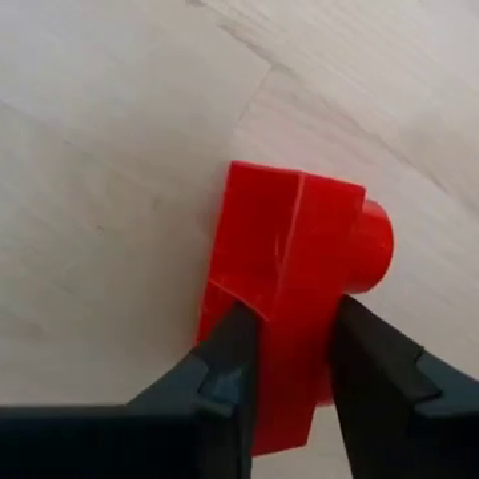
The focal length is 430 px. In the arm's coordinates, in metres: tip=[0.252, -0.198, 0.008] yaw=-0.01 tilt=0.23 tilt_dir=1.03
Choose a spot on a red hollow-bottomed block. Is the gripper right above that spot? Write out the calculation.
Red hollow-bottomed block: at (304, 237)
Going straight down, the gripper lands at: (285, 313)
Error right in the picture ≈ 0.000 m
Error up in the picture ≈ 0.023 m
Picture right, in the arm's axes = (cos(yaw), sin(yaw)) = (cos(-0.01), sin(-0.01)) = (1.000, -0.010)
Picture up, in the arm's axes = (-sin(yaw), cos(yaw)) = (0.010, 1.000)
Move = error right × picture right + error up × picture up = 0.000 × (1.000, -0.010) + 0.023 × (0.010, 1.000) = (0.000, 0.023) m
Target = tip + move = (0.252, -0.198) + (0.000, 0.023) = (0.252, -0.175) m
Distance to move = √(0.000² + 0.023²) = 0.023 m
Lined up (within 0.02 m)? 0.023 ≥ 0.02, so no
